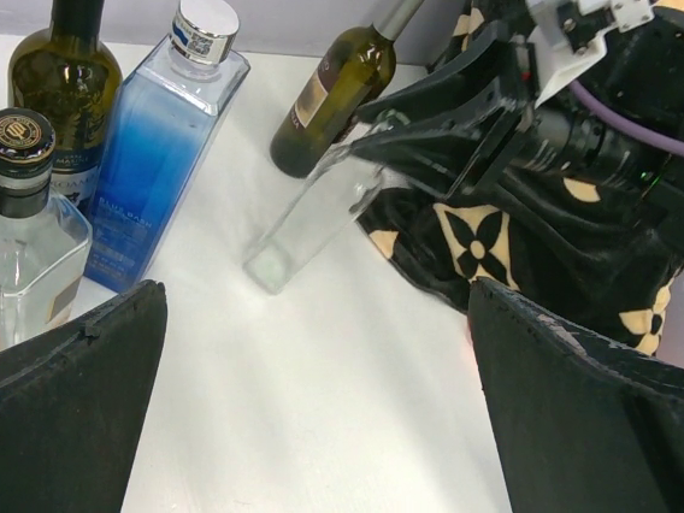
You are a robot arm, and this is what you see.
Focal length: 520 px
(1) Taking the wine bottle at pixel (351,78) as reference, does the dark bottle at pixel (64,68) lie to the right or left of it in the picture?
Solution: left
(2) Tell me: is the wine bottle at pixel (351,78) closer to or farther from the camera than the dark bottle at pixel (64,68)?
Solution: farther
